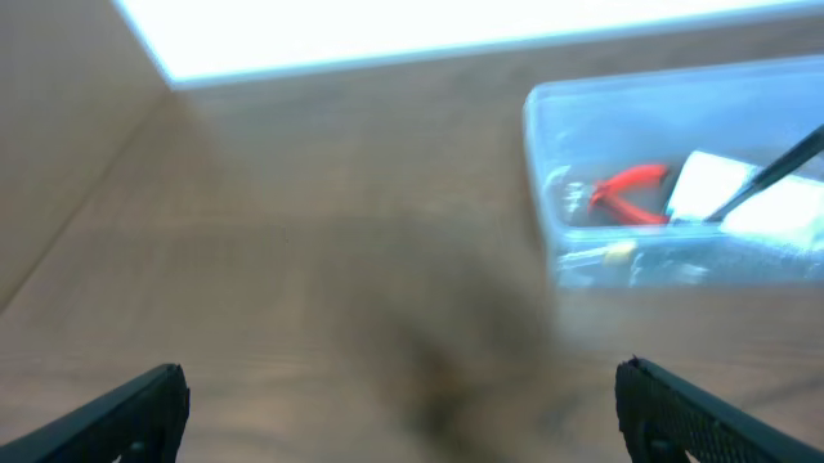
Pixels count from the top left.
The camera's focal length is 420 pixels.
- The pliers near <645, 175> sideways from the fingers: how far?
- 23.8cm right
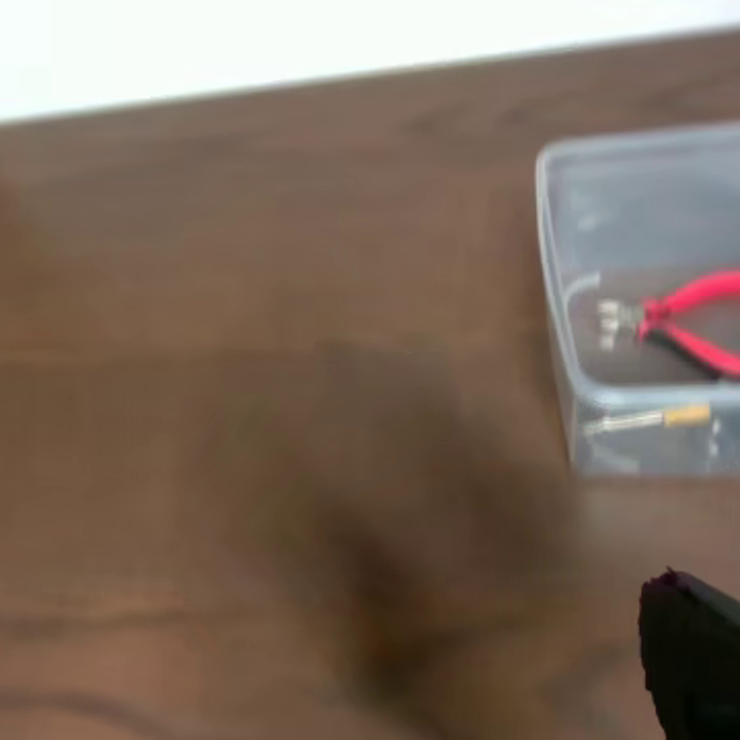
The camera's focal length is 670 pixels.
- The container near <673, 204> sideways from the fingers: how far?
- 22.2cm right
